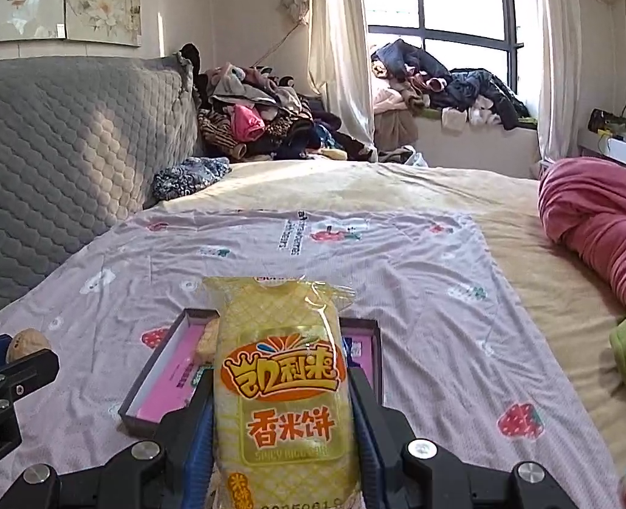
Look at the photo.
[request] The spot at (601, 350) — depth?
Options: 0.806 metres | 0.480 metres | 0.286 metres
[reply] 0.480 metres
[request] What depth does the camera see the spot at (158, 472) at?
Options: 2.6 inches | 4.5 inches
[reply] 2.6 inches
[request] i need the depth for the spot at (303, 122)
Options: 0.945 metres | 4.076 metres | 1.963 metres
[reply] 1.963 metres
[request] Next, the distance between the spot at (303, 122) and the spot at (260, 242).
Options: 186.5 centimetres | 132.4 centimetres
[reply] 132.4 centimetres
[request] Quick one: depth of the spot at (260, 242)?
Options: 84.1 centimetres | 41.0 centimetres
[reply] 84.1 centimetres
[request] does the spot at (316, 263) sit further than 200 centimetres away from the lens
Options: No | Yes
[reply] No
